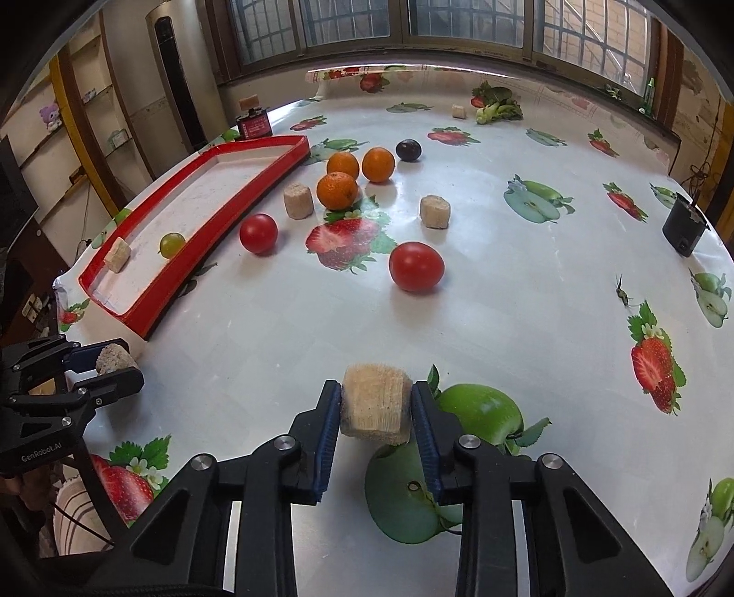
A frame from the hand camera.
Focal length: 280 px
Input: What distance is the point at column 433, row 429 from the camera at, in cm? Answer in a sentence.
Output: The distance from the camera to the point at column 433, row 429 is 8.4 cm.
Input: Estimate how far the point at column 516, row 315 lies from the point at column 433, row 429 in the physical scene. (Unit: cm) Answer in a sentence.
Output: Going straight from the point at column 433, row 429 to the point at column 516, row 315 covers 11.2 cm.
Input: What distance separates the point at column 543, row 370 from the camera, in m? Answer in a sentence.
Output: The camera sees the point at column 543, row 370 at a depth of 0.140 m.
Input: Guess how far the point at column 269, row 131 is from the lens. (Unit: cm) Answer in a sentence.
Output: The point at column 269, row 131 sits 40.2 cm from the camera.
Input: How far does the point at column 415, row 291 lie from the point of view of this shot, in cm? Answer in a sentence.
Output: The point at column 415, row 291 appears at a camera distance of 17.8 cm.
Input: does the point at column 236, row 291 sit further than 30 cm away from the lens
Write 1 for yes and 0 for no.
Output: 0
